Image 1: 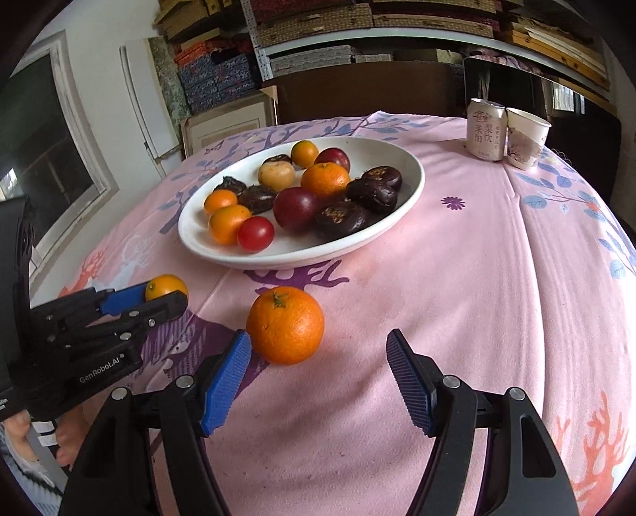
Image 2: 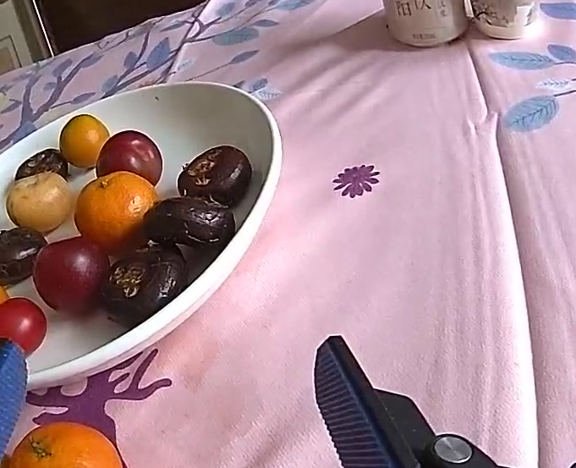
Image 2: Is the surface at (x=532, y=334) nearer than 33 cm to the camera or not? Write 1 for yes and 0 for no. 1
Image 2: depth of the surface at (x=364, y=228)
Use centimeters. Approx. 25.5 cm
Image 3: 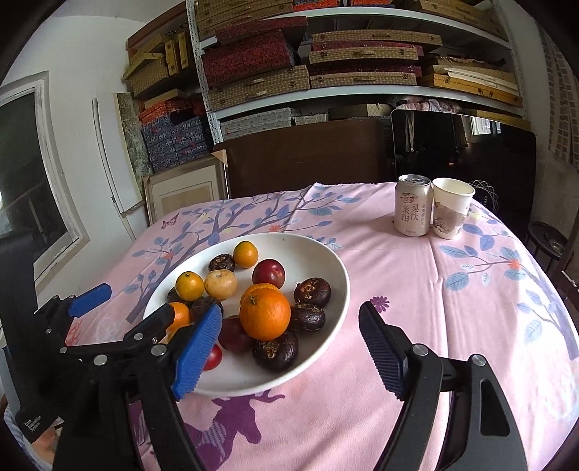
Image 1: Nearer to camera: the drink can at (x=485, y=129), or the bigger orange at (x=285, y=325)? The bigger orange
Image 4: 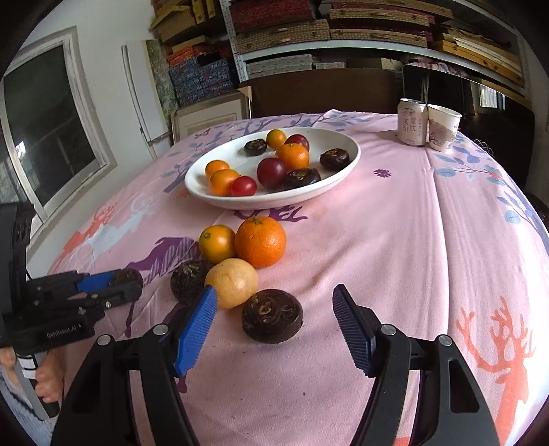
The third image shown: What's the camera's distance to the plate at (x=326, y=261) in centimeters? Approx. 27.6 cm
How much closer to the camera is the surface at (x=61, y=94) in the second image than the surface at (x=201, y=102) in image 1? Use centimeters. 62.9 cm
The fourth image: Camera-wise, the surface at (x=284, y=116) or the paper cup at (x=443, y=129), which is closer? The paper cup at (x=443, y=129)
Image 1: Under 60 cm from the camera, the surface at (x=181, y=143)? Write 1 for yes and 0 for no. 0
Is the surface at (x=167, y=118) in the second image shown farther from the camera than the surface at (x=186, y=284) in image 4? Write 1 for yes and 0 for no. 1
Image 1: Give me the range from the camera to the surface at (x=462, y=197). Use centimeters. Approx. 21.8 cm
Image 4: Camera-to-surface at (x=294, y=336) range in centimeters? Approx. 13.5 cm
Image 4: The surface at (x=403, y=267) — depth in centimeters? Approx. 15.4 cm
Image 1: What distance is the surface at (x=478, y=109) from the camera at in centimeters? Approx. 23.1 cm
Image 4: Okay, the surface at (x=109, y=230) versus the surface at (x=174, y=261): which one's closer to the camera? The surface at (x=174, y=261)
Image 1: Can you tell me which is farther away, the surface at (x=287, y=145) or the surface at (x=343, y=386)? The surface at (x=287, y=145)
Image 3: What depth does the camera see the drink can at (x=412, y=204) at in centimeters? Approx. 29.7 cm
